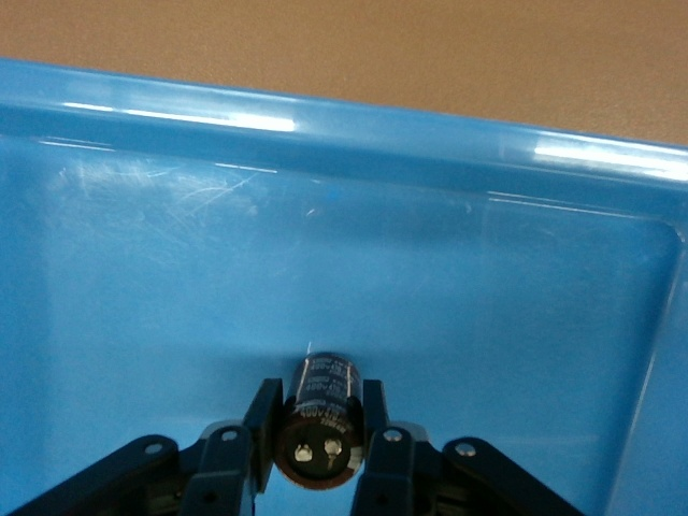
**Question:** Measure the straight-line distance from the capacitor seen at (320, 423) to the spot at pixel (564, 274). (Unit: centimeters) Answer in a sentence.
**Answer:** The 3D distance between the capacitor seen at (320, 423) and the spot at pixel (564, 274) comes to 11.6 centimeters.

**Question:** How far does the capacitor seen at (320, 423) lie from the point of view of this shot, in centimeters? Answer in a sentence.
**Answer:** The capacitor seen at (320, 423) has a depth from the camera of 13.0 centimeters.

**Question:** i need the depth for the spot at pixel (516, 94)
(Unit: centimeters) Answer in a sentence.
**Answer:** In this image, the depth of the spot at pixel (516, 94) is roughly 16.0 centimeters.

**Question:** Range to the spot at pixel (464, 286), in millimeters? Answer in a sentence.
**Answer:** In this image, the depth of the spot at pixel (464, 286) is roughly 173 millimeters.

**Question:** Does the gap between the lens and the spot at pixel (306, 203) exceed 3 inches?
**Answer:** Yes

